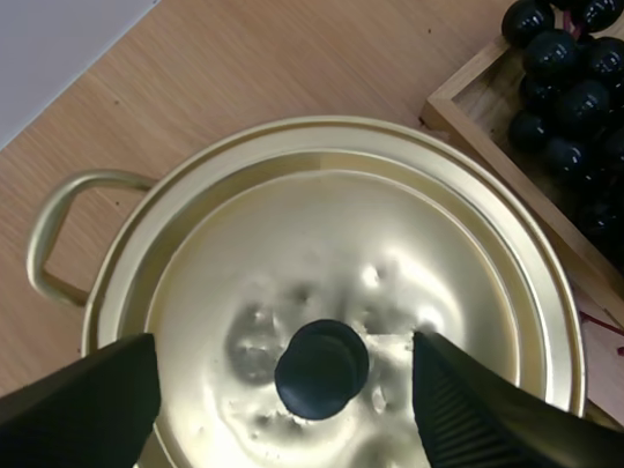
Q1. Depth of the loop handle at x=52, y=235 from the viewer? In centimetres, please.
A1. It's 15.3 centimetres away.

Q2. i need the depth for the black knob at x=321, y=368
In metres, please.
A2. Estimated at 0.125 metres.

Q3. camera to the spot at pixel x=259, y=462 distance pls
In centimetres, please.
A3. That's 15.3 centimetres.

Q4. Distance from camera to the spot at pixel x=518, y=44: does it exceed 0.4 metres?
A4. no

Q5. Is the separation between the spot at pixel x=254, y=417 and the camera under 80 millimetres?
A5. no

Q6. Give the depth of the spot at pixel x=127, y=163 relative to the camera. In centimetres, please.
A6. 24.7 centimetres from the camera.

